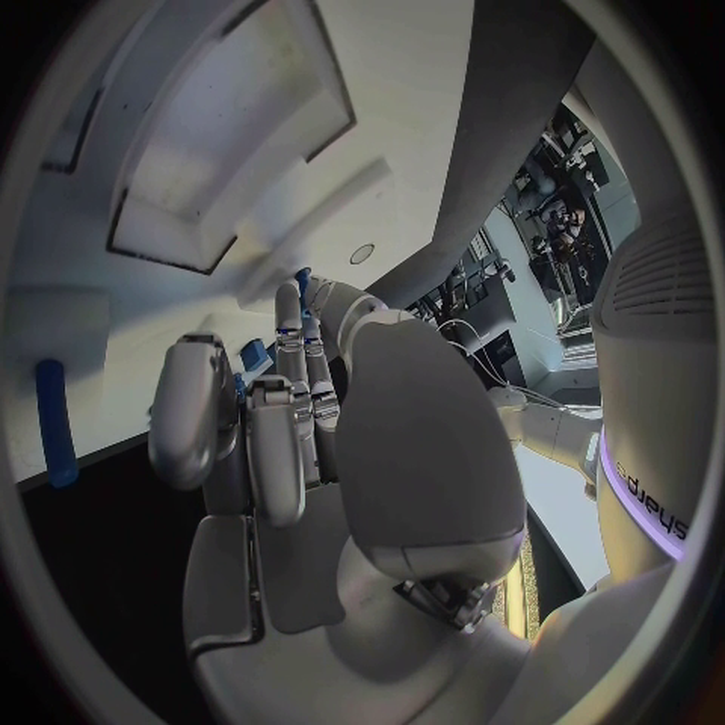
how about the surface at <500, 236>, is it farther than 400 cm from the camera
A) Yes B) No
=> B) No
Which is further into the scene, the surface at <310, 198> or the surface at <265, 325>?
A) the surface at <265, 325> B) the surface at <310, 198>
=> A) the surface at <265, 325>
Tell me the distance between the camera and the surface at <271, 252>.
A) 10.1 cm B) 6.9 cm
=> A) 10.1 cm
depth of the surface at <251, 228>
A) 3.8 cm B) 7.8 cm
=> B) 7.8 cm
How far does the surface at <453, 240> lie from the point of view of this shot?
A) 28.6 cm B) 60.3 cm
=> A) 28.6 cm
Please report the distance between the lens and the surface at <508, 256>.
A) 342.1 cm B) 210.6 cm
=> B) 210.6 cm
What distance separates the surface at <310, 198> from the surface at <265, 325>?
A) 5.8 cm B) 10.4 cm
=> B) 10.4 cm
